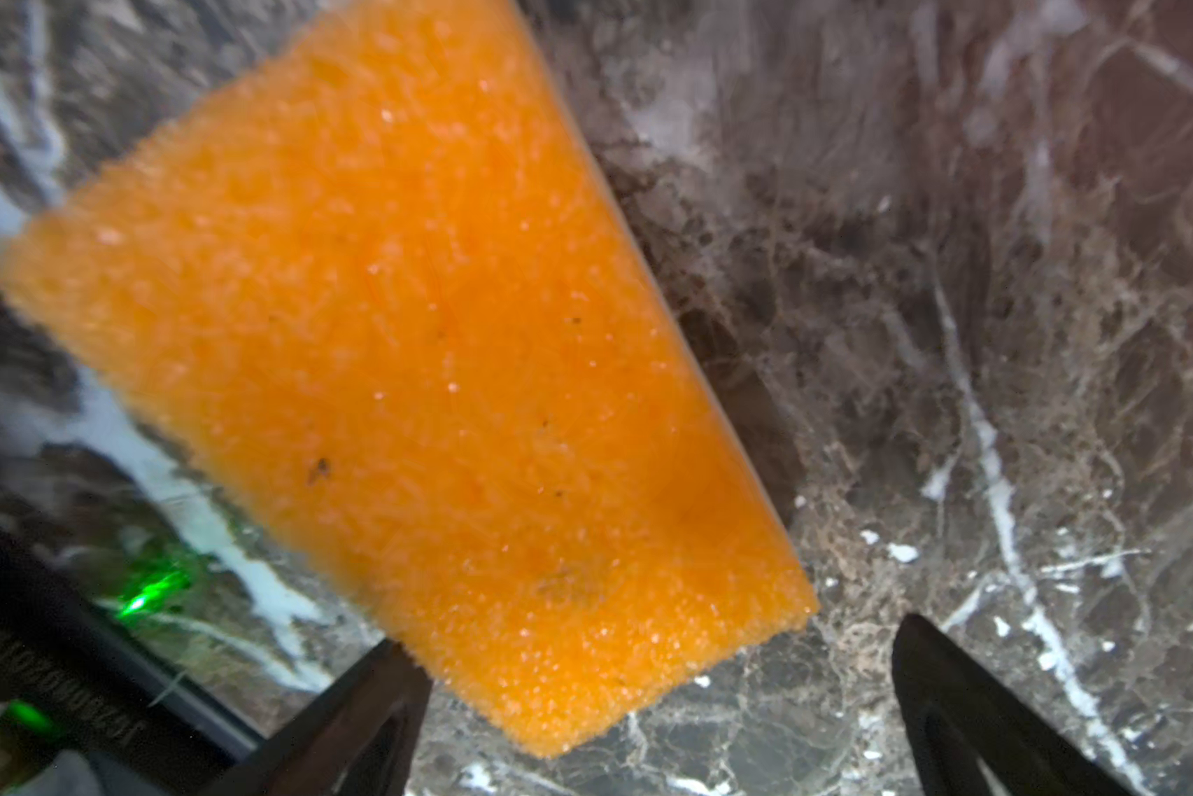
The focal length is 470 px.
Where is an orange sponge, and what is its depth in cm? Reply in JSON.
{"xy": [347, 278], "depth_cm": 6.1}
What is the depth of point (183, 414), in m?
0.063
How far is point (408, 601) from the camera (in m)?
0.080
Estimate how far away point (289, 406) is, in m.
0.065
